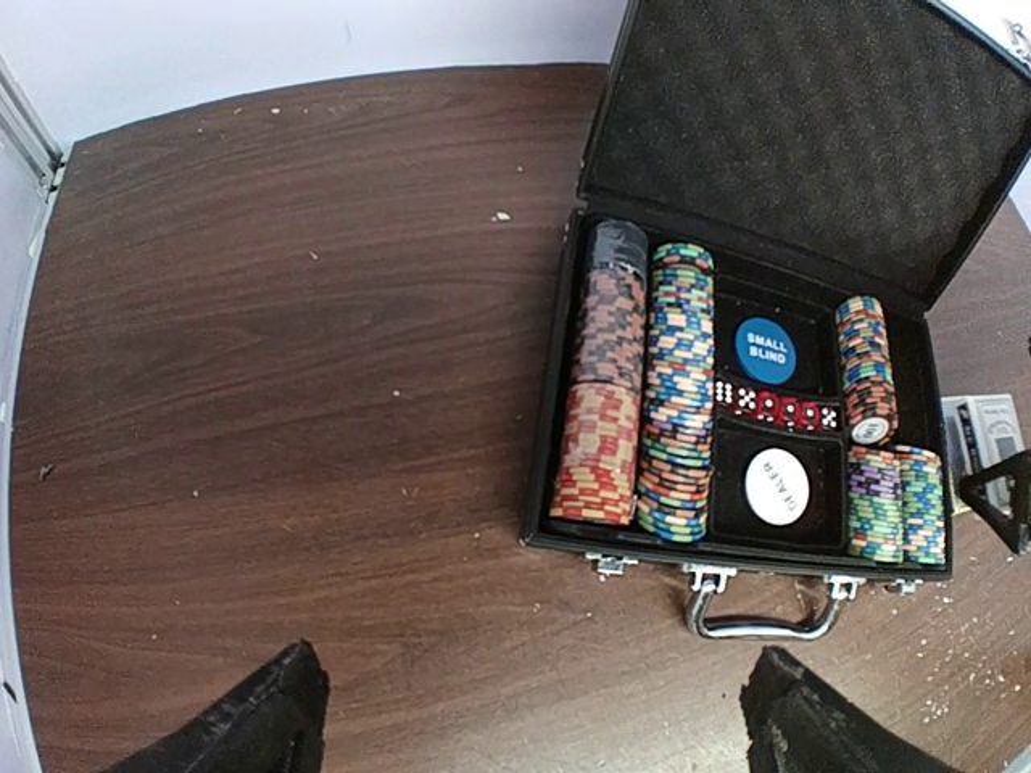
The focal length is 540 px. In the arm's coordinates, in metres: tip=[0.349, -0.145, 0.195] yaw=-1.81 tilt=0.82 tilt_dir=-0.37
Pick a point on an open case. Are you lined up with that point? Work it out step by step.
Open case: pixel (774, 145)
Where the gripper would land if it went straight down: (482, 636)
Error right in the picture: about 0.160 m
Error up in the picture: about 0.270 m
Picture right, in the arm's axes = (cos(yaw), sin(yaw)) = (cos(-1.81), sin(-1.81)) = (-0.237, -0.972)
Picture up, in the arm's axes = (-sin(yaw), cos(yaw)) = (0.972, -0.237)
Move = error right * picture right + error up * picture up = 0.160 * (-0.237, -0.972) + 0.270 * (0.972, -0.237) = (0.225, -0.220) m
New position = tip + move = (0.349, -0.145) + (0.225, -0.220) = (0.574, -0.365) m
Distance to move = sqrt(0.225^2 + (-0.220)^2) = 0.315 m
Lined up (within 0.02 m)? 0.315 >= 0.02, so no
